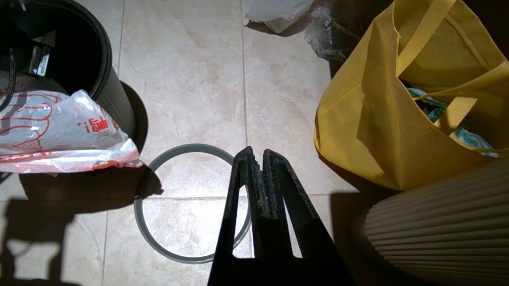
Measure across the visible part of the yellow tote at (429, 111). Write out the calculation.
True size: about 28.3 cm
Edge pixels: (362, 176), (496, 47)
Size in pixels = sqrt((496 - 362)^2 + (176 - 47)^2) = 186 px
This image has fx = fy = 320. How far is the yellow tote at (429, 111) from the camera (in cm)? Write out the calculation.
Depth = focal length * true size / size in pixels = 320 * 28.3 / 186 = 48.7 cm
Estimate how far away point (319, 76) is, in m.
0.778
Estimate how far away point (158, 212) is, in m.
0.684
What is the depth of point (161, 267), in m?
0.654
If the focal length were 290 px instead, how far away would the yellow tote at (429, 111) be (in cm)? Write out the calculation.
Depth = focal length * true size / size in pixels = 290 * 28.3 / 186 = 44.1 cm
